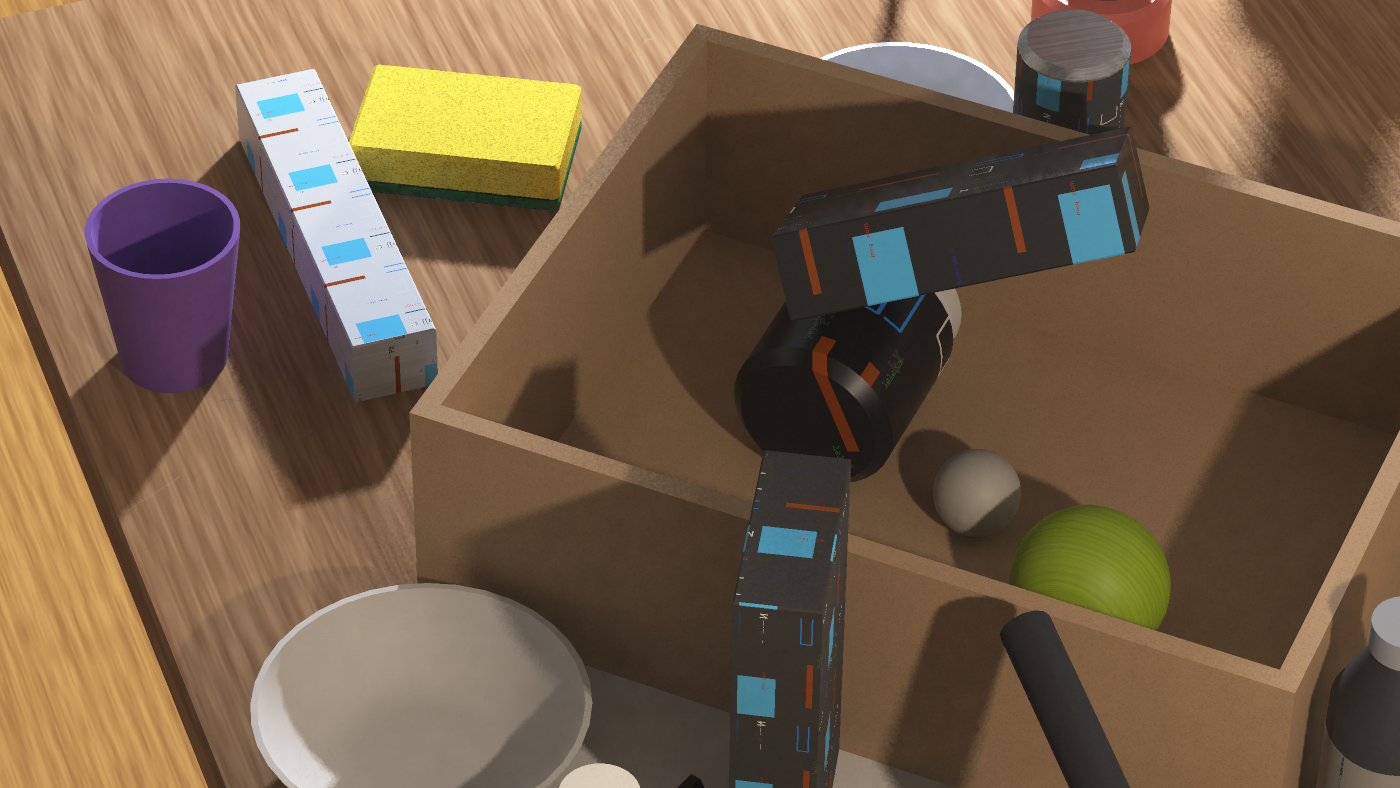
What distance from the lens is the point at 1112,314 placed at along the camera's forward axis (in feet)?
7.124

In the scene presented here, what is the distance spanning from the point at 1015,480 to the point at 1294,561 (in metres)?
0.132

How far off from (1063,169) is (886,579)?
0.688ft

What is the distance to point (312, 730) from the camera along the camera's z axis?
6.523ft

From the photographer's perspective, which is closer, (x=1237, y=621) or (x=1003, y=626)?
(x=1003, y=626)

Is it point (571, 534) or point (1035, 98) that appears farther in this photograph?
point (1035, 98)

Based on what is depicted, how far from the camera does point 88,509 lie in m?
3.016

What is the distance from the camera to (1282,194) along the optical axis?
2.091 m

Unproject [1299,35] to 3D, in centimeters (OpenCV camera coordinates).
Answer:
(30.9, -18.5, 237.3)

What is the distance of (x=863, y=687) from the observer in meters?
1.965

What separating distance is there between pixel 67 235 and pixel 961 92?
44.8 centimetres

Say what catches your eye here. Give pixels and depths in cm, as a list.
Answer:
- cup [167,279]: 210.3 cm
- sponge [467,136]: 226.3 cm

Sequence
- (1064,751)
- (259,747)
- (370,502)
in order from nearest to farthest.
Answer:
(1064,751) < (259,747) < (370,502)

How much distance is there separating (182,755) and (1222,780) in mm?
1090

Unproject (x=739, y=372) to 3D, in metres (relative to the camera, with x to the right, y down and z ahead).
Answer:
(0.018, -0.010, 2.095)

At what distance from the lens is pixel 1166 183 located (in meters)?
2.107

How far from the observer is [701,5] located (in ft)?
7.834

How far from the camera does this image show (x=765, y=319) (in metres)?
2.201
